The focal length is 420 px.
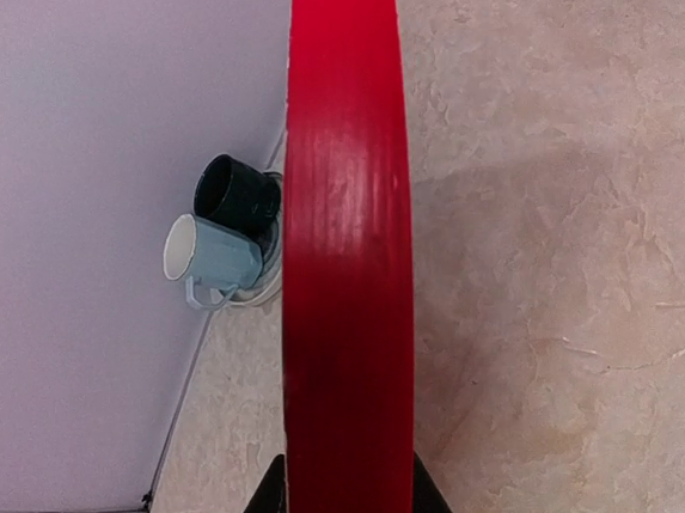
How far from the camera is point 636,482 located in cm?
22.1

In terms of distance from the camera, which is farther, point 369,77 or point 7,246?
point 7,246

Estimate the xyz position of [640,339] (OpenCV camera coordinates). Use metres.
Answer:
(0.217, 0.059, 0.251)

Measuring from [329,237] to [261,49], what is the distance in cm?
59.2

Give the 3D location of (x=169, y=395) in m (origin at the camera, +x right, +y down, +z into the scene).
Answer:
(-0.288, 0.230, 0.638)

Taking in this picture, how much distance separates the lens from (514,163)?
1.171 feet

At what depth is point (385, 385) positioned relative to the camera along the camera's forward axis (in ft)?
0.215

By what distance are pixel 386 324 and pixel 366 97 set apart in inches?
1.59

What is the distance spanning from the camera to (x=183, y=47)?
0.492m

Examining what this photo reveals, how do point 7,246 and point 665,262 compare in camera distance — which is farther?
point 7,246

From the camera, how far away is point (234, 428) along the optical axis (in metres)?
0.522

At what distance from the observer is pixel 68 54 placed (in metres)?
0.399

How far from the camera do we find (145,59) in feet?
1.526

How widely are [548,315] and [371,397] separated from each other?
28.8 centimetres

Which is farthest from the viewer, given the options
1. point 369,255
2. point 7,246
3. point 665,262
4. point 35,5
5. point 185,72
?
point 185,72

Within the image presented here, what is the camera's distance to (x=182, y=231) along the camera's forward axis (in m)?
0.492

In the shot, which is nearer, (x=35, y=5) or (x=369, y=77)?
(x=369, y=77)

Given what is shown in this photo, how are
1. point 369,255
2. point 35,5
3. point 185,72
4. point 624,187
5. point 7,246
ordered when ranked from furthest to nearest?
point 185,72, point 7,246, point 35,5, point 624,187, point 369,255

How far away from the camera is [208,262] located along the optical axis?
469 mm

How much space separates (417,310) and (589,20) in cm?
34.1

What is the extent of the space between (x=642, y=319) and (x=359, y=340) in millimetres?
288

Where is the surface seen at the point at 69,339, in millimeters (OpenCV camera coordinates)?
(-386, 116, 505)
